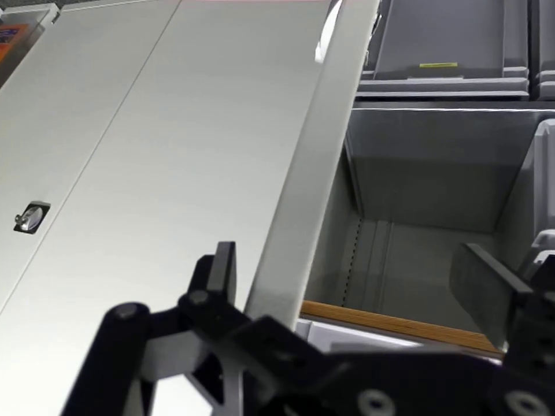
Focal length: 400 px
From where the picture was taken, pixel x=213, y=40 is about 125 cm away.
In camera coordinates, pixel x=462, y=127 has a depth of 97 cm.
Of pixel x=375, y=49 and pixel x=32, y=293, the camera is farther from pixel x=375, y=49.
In this photo, of pixel x=480, y=164 and pixel x=131, y=57, the one closer to the camera is pixel x=480, y=164.
Between pixel x=148, y=203 and pixel x=480, y=164, the distance is 86 cm.
